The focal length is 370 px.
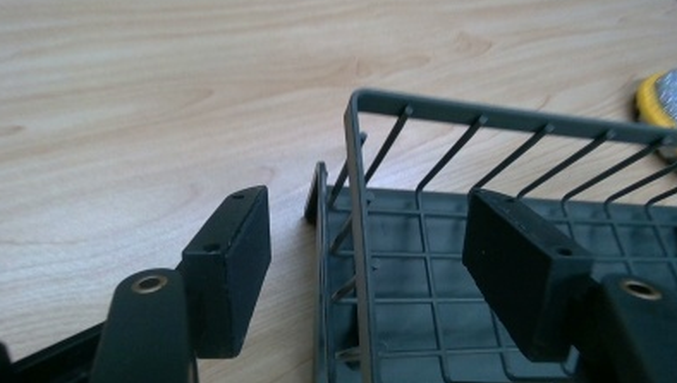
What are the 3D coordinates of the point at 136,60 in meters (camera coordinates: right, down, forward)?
(-0.123, -0.079, 0.222)

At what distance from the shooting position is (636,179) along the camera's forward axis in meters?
0.284

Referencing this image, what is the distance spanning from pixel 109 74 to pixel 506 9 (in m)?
0.329

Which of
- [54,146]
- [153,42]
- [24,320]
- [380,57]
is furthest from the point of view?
[380,57]

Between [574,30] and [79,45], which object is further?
[574,30]

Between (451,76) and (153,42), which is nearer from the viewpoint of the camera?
(153,42)

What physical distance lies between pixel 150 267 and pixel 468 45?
0.281 meters

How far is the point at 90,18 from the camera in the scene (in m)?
0.227

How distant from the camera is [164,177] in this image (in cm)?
19.4

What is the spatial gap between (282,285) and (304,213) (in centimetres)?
4.0

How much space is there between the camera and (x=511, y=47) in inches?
12.51

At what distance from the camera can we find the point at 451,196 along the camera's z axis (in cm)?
20.0

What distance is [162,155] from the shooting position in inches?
7.87

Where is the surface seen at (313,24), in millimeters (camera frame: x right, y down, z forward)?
(-18, -122, 272)

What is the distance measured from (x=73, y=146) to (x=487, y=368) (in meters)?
0.233

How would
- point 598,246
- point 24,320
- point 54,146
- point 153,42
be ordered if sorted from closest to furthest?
point 24,320 → point 54,146 → point 598,246 → point 153,42

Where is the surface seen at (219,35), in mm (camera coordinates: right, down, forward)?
(-80, -105, 247)

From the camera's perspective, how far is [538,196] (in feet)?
0.829

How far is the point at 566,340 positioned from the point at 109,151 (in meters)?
0.211

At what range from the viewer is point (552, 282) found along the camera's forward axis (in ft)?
0.216

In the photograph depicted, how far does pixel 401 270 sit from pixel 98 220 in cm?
14.9

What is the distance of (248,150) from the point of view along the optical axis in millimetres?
214

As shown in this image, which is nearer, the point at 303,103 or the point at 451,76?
the point at 303,103
